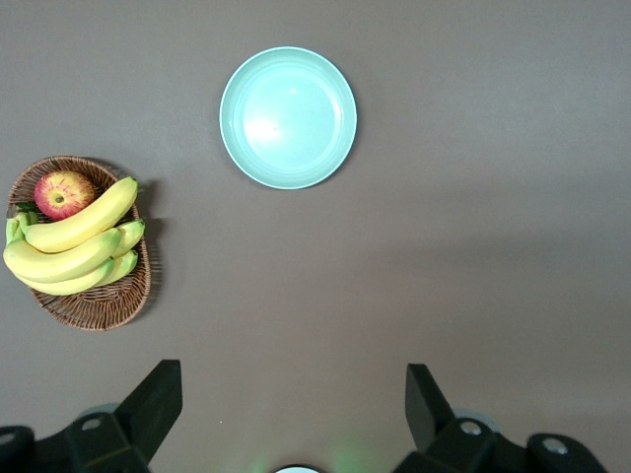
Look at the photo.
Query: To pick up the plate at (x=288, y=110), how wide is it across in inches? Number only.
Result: 7.8
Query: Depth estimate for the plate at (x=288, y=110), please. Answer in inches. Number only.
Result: 22.3
